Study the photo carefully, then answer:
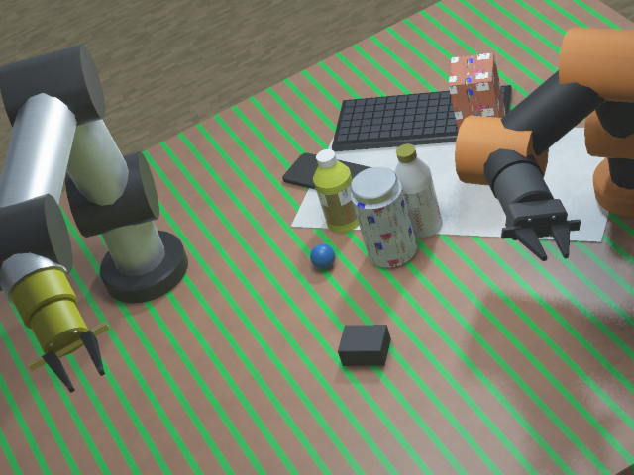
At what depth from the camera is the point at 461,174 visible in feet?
6.989

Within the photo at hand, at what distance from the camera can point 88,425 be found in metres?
2.200

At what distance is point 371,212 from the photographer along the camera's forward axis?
87.18 inches

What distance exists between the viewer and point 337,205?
7.686 feet

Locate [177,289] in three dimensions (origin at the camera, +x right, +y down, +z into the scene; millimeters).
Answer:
(-224, 84, 2378)

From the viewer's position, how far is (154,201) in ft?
7.596

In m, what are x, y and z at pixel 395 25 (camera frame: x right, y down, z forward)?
(0.148, -0.401, 2.787)

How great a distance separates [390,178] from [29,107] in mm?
550

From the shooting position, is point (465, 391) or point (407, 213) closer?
point (465, 391)

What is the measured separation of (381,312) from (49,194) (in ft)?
1.832

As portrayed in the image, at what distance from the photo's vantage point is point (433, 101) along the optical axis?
2552mm

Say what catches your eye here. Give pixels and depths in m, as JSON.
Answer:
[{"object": "bottle", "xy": [418, 192], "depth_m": 2.265}, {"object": "jar", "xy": [383, 217], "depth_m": 2.220}]

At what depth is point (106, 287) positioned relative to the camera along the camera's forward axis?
2.389 m

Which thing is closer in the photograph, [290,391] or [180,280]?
[290,391]

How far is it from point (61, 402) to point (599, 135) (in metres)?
0.903

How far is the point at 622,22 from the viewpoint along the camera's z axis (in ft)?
8.610

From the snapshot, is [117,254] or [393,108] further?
[393,108]

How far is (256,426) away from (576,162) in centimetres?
68.5
